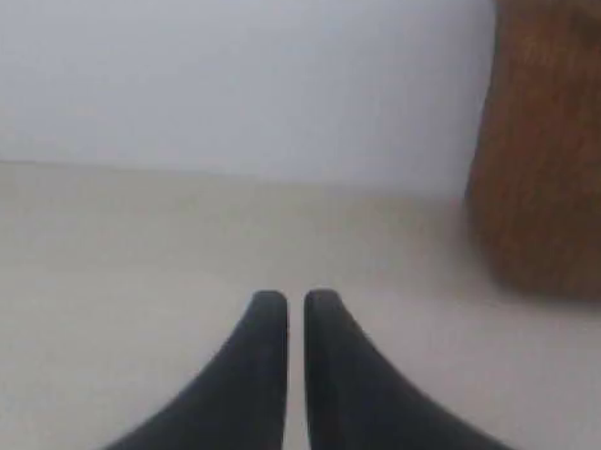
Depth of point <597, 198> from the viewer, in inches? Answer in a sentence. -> Point <597, 198> appears at a camera distance of 19.1 inches.
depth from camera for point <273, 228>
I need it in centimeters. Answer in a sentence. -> The camera sees point <273, 228> at a depth of 59.0 centimeters.
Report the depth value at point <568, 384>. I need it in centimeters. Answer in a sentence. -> Seen from the camera, point <568, 384> lies at a depth of 44.6 centimeters.
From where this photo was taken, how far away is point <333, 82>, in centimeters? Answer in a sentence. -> The range from the camera to point <333, 82> is 64.9 centimeters.
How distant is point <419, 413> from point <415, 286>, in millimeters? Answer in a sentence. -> The actual distance between point <415, 286> and point <419, 413> is close to 468 millimeters.
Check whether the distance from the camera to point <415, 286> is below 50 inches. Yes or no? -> yes
